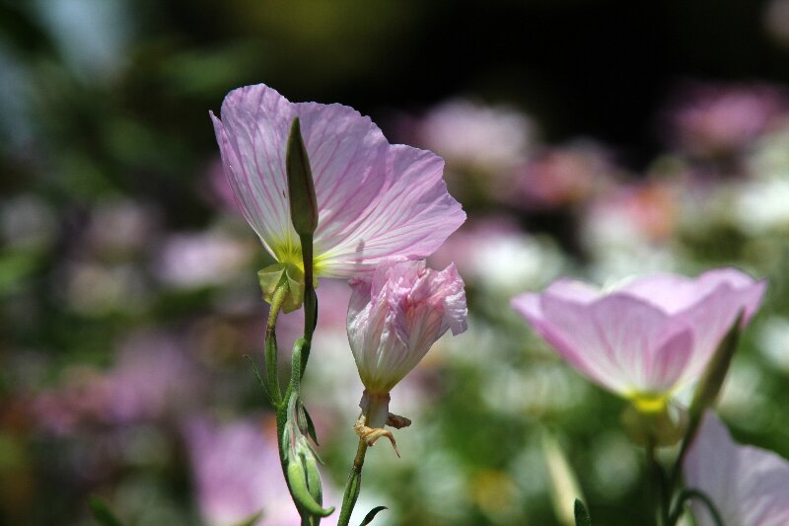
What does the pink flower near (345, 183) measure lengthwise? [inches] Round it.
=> 2
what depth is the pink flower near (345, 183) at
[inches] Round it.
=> 11
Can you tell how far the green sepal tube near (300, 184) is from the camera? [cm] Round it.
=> 27
